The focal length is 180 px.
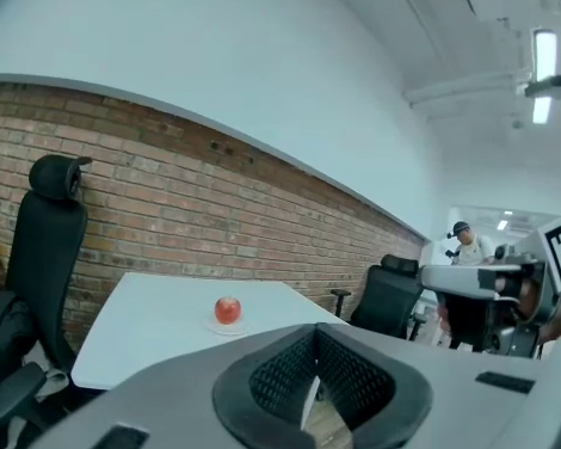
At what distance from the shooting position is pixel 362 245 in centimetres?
145.6

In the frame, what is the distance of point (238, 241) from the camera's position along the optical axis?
91.0 centimetres

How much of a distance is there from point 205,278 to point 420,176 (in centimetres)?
247.9

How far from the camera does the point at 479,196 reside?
75.94 inches

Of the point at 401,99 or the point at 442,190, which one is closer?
the point at 401,99

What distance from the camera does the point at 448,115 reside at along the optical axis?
1.694 m

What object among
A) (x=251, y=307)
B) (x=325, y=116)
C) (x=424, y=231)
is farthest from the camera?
(x=424, y=231)

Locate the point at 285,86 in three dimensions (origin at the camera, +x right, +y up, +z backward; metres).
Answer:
(0.001, 0.698, -0.812)

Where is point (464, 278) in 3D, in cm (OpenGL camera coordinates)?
(16.8, -4.8, -10.8)

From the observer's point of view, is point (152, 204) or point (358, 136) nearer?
point (152, 204)

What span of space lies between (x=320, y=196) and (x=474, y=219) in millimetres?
3437

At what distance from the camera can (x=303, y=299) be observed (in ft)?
2.678

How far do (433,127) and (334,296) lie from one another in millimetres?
3062

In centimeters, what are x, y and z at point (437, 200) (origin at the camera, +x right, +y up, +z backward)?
(260.3, 48.6, -233.1)

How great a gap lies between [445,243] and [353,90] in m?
3.118

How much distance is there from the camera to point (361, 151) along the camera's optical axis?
114.3cm

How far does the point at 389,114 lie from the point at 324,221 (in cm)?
121.4

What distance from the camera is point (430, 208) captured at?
6.911 ft

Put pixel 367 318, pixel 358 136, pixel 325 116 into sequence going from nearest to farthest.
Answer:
pixel 325 116 < pixel 358 136 < pixel 367 318

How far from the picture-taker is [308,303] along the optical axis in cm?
76.2

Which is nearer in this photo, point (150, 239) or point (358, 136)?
point (150, 239)

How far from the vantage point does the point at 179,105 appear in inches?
23.73

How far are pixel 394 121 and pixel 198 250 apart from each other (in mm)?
1890
